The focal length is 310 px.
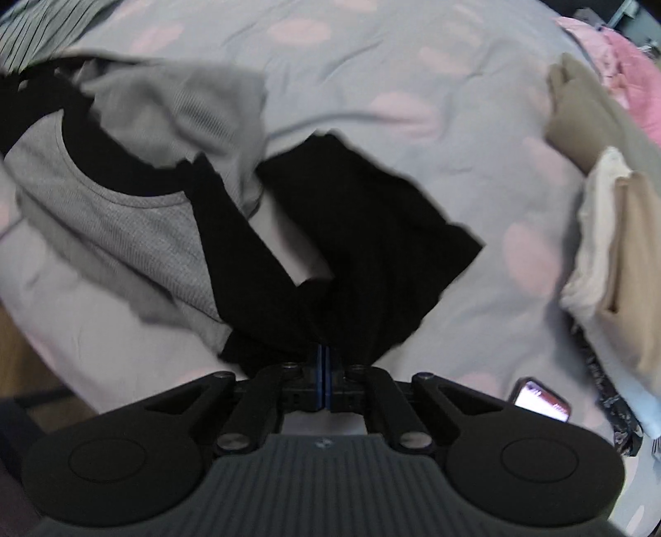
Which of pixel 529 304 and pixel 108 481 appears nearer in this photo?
pixel 108 481

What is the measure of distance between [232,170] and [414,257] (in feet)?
0.47

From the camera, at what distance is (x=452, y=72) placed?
0.30m

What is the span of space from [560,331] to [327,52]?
374 millimetres

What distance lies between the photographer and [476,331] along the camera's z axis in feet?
0.70

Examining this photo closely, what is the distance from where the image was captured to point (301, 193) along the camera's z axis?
197 millimetres

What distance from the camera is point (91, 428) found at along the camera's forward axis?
0.155 ft

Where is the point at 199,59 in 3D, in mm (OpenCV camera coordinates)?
(-142, -235, 250)

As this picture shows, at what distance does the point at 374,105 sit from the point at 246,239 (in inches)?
7.70

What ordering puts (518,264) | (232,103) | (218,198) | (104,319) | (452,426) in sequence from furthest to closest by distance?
(518,264) > (232,103) > (104,319) > (218,198) > (452,426)

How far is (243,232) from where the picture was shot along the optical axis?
155 millimetres

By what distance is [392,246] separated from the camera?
0.20m

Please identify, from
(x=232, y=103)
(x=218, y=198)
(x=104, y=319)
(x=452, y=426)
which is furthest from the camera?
(x=232, y=103)

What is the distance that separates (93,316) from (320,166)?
203 mm

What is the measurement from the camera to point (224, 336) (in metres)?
0.15

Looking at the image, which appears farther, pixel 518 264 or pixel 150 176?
pixel 518 264

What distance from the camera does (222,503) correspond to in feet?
0.13

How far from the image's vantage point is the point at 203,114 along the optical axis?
194 millimetres

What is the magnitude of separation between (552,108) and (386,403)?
0.50 metres

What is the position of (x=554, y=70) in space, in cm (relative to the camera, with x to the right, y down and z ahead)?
(39.9, -36.2, 33.6)

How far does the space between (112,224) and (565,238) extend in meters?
0.40

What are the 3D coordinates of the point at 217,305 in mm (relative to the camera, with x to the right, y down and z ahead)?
(-57, 16, 147)

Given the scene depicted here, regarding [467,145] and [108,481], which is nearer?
[108,481]
